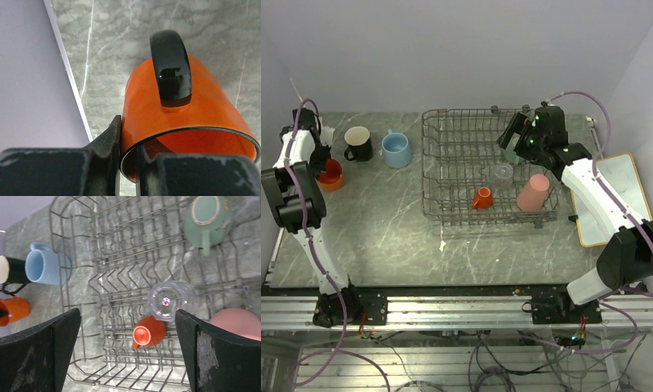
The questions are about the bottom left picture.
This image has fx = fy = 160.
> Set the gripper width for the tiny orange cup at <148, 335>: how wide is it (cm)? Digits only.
6.9
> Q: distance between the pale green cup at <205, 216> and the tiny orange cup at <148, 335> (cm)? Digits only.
22.5
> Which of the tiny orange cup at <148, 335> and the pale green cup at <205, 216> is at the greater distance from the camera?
tiny orange cup
